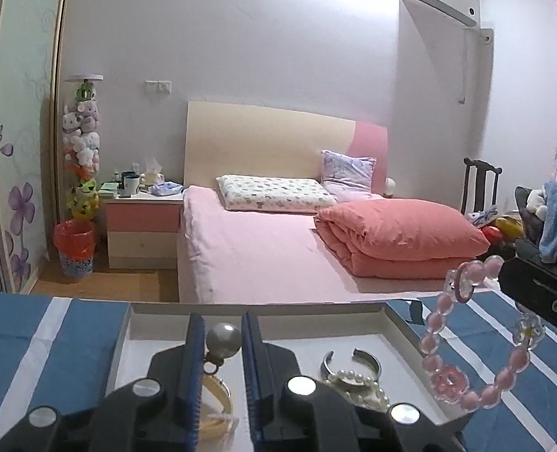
farther from camera (point [303, 343] vs point [223, 255]) = point [223, 255]
depth reading for point [9, 200] (feet) = 4.0
point [380, 139] range from camera (feet) = 8.0
dist point [271, 51] to point [9, 200] (feet) = 6.0
line length point [303, 343] to point [439, 27] (feet) = 10.2
measured distance point [223, 255] to point [184, 212] (feet) = 2.1
point [271, 51] camera depth (feet) = 6.8
